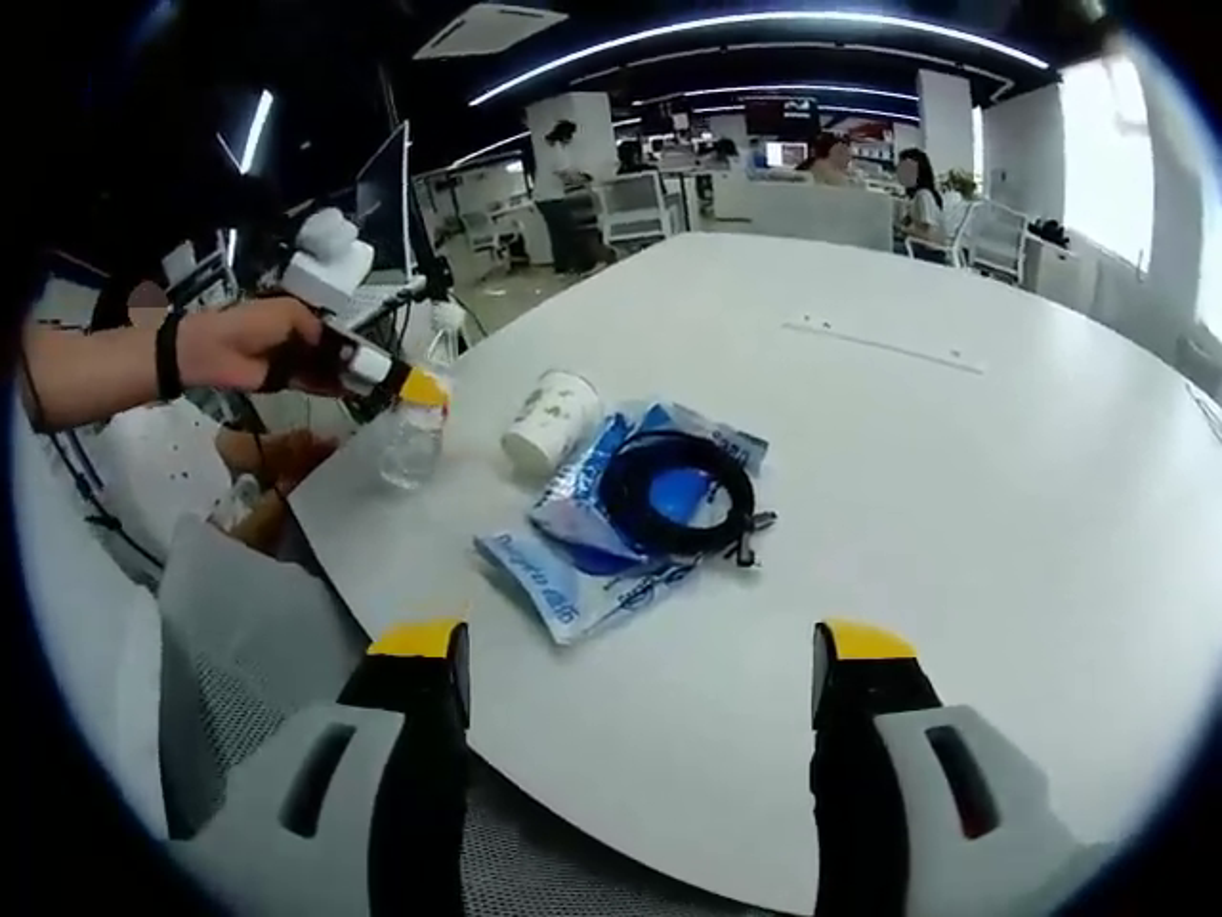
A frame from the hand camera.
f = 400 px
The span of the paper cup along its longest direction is 3.8 inches.
